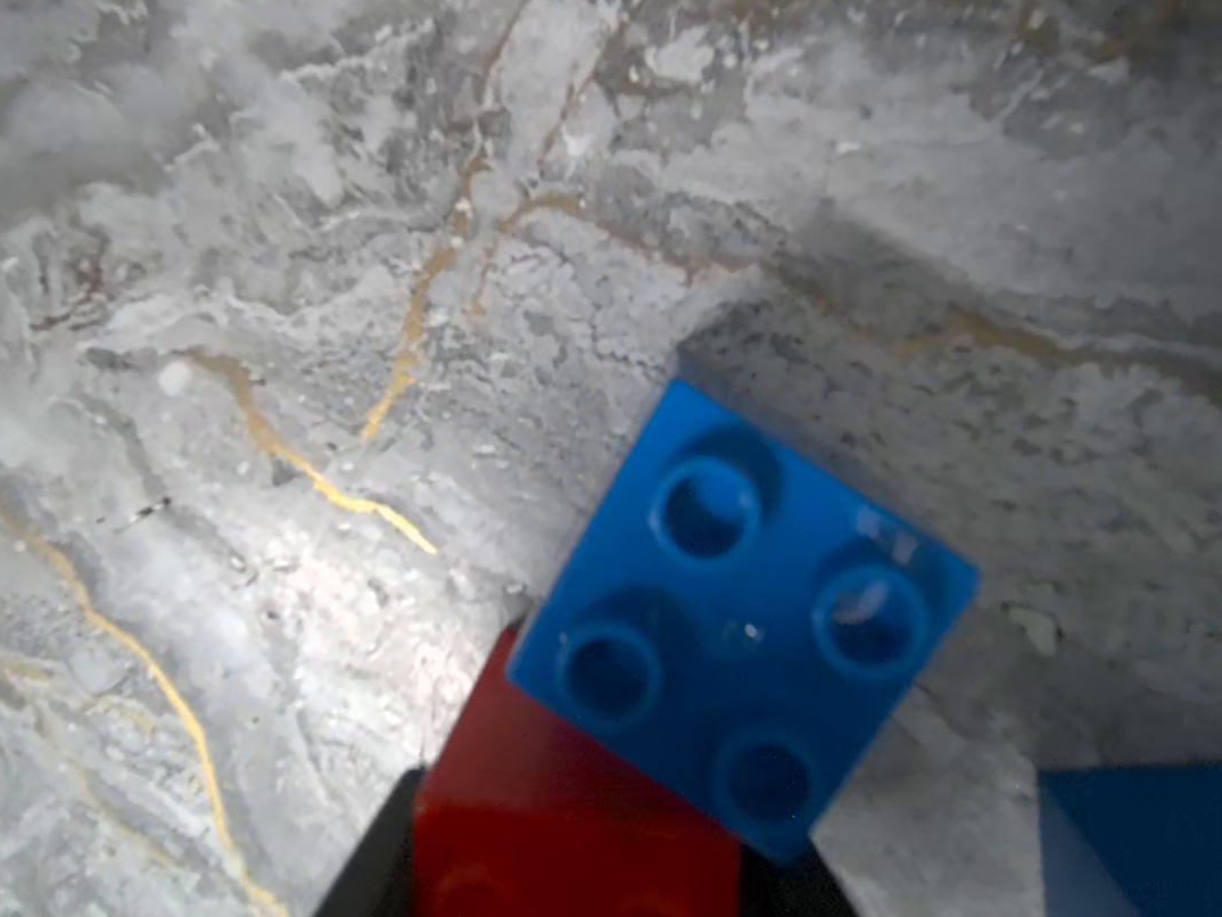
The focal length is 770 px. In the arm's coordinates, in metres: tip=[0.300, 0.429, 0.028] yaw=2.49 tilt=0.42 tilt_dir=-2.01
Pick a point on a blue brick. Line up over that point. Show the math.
Blue brick: pixel (739, 627)
Spot straight below the gripper: (592, 819)
Offset right in the image ≈ 0.015 m
Offset up in the image ≈ 0.032 m
Image right, in the arm's axes = (cos(yaw), sin(yaw)) = (cos(2.49), sin(2.49)) = (-0.795, 0.606)
Image up, in the arm's axes = (-sin(yaw), cos(yaw)) = (-0.606, -0.795)
Move = offset right · image right + offset up · image up = 0.015 · (-0.795, 0.606) + 0.032 · (-0.606, -0.795) = (-0.031, -0.016) m
Goal = tip + move = (0.300, 0.429) + (-0.031, -0.016) = (0.269, 0.413) m
Length of the move = √((-0.031)² + (-0.016)²) = 0.035 m
Lined up before the move (within 0.02 m)? 0.035 ≥ 0.02, so no
